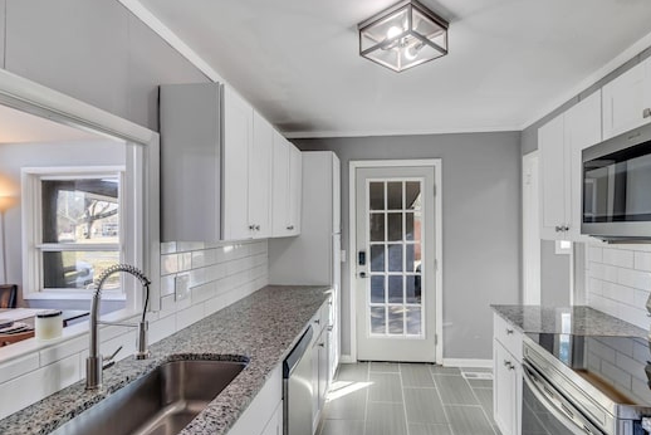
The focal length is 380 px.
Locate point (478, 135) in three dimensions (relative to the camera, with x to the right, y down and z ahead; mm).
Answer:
(1531, -816, 3685)

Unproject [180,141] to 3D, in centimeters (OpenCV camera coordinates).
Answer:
(-67, -35, 183)

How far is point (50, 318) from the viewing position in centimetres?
128

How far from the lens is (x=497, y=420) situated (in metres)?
2.31

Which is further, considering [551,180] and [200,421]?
[551,180]

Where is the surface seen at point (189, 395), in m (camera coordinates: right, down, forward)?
(-0.55, 0.73, 1.55)

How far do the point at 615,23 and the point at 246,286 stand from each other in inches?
108

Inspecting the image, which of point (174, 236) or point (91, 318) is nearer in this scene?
point (91, 318)

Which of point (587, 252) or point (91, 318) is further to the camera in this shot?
point (587, 252)

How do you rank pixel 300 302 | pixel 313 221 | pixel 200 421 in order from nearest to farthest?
pixel 200 421 → pixel 300 302 → pixel 313 221

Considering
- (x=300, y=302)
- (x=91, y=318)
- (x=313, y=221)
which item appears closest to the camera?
(x=91, y=318)

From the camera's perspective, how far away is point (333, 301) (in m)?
3.29

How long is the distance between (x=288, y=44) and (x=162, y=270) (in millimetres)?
1344

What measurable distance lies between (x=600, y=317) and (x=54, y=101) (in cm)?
276

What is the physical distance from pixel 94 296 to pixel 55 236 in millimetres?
1255

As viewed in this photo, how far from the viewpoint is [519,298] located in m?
3.53

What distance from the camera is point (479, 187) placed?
144 inches

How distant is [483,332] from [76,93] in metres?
3.61

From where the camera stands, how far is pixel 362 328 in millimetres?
3804

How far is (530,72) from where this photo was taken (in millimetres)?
2392

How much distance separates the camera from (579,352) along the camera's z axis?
149 centimetres

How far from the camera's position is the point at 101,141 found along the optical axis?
216 cm

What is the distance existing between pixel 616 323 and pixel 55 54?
2794 mm
